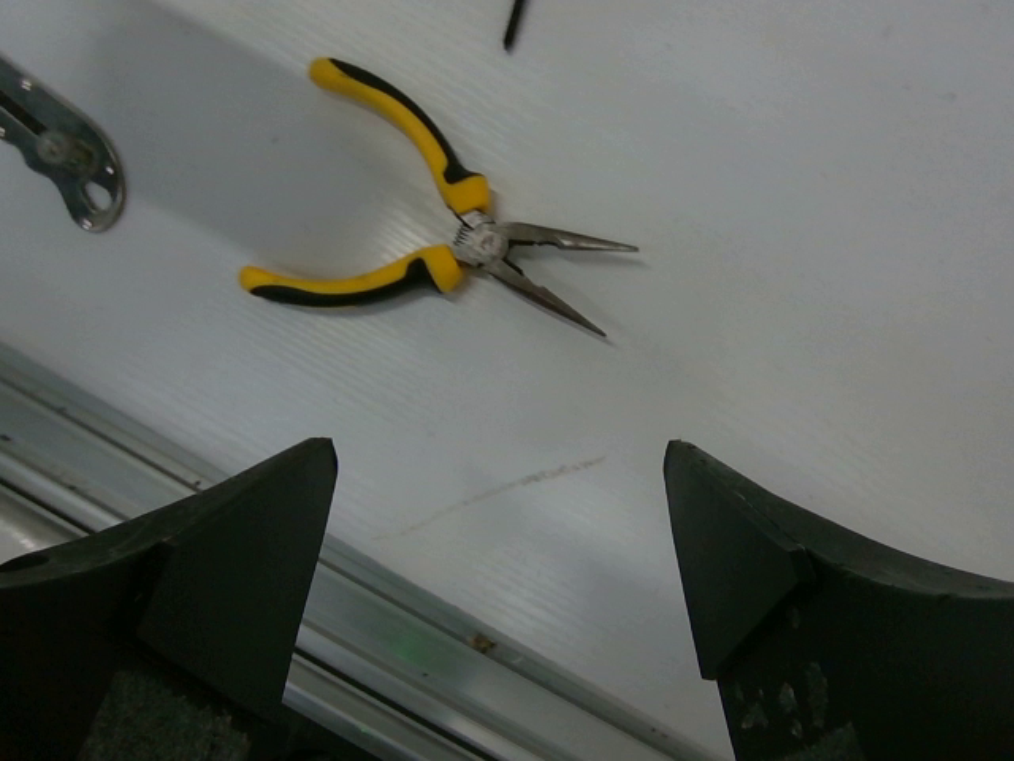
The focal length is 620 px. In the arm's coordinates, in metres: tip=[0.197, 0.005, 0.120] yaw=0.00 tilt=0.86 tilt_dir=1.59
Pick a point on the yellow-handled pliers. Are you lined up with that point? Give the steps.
Yellow-handled pliers: at (484, 241)
Going straight down, the gripper lands at: (517, 419)
Error right in the image ≈ -0.012 m
Error up in the image ≈ 0.070 m
Image right, in the arm's axes = (cos(yaw), sin(yaw)) = (cos(0.00), sin(0.00)) = (1.000, 0.000)
Image up, in the arm's axes = (-sin(yaw), cos(yaw)) = (0.000, 1.000)
Move = error right · image right + error up · image up = -0.012 · (1.000, 0.000) + 0.070 · (0.000, 1.000) = (-0.012, 0.070) m
Goal = tip + move = (0.197, 0.005) + (-0.012, 0.070) = (0.185, 0.075) m
Distance to move = √((-0.012)² + 0.070²) = 0.071 m
Lined up (within 0.02 m)? 0.071 ≥ 0.02, so no
